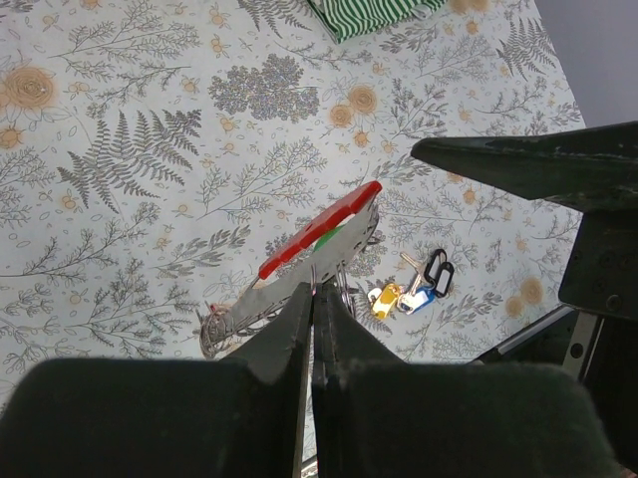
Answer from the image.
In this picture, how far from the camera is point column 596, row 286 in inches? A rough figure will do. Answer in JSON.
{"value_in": 6}
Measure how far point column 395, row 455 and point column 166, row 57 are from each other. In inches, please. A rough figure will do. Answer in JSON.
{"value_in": 19}
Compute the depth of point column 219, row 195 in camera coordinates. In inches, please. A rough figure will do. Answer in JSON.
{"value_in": 17}
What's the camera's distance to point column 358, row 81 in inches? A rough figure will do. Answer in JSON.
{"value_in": 20}
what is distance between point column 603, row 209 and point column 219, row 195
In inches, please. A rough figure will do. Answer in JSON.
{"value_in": 14}
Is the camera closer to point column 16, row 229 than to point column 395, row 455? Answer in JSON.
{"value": false}
